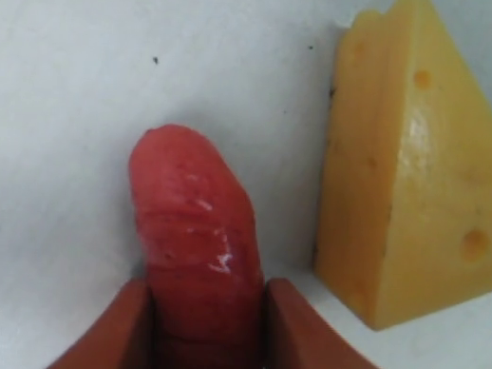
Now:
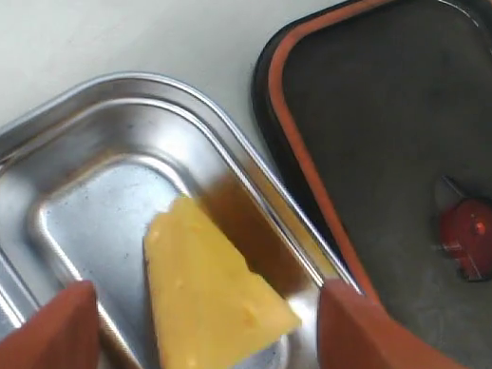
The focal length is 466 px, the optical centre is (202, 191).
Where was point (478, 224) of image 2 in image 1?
out of view
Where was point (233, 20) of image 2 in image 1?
out of view
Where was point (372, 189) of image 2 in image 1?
out of view
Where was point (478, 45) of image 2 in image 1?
out of view
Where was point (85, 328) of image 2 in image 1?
on the gripper
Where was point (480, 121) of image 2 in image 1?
out of view
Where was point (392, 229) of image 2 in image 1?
out of view
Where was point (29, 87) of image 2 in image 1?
out of view
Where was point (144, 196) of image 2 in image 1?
out of view
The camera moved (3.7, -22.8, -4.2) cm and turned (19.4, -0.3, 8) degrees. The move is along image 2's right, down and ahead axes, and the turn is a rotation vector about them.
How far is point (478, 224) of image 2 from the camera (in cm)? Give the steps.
Match in image 1: out of view, so can't triangulate
Depth by eye ≈ 23.9 cm
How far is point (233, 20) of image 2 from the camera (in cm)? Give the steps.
Match in image 1: out of view, so can't triangulate
Depth by eye ≈ 24.0 cm
